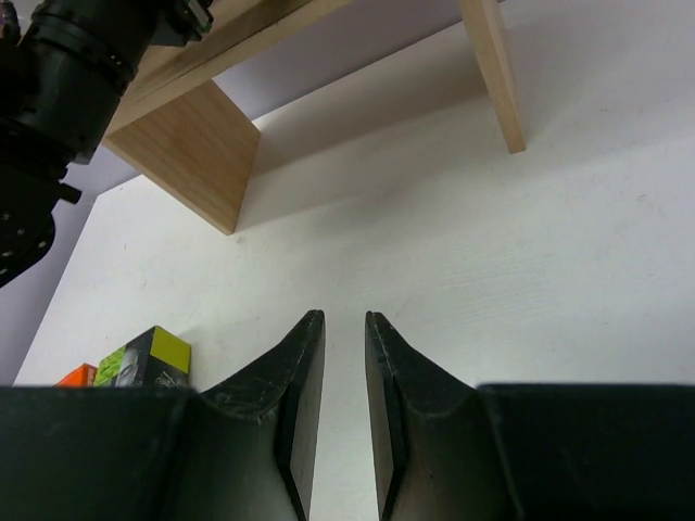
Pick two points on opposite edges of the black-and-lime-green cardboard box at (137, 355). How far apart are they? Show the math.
Actual size ≈ 9.5 cm
Edge pixels: (109, 355), (190, 357)
Size in the image = √((190 - 109)² + (357 - 355)²) = 81 px
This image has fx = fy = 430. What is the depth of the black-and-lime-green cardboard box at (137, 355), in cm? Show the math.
Distance = focal length × actual size / size in the image = 430 × 9.5 / 81 = 50.4 cm
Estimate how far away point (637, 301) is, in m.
0.297
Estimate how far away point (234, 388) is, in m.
0.079
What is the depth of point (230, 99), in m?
0.699
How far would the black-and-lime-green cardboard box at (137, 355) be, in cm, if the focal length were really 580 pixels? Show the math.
Distance = focal length × actual size / size in the image = 580 × 9.5 / 81 = 68.0 cm
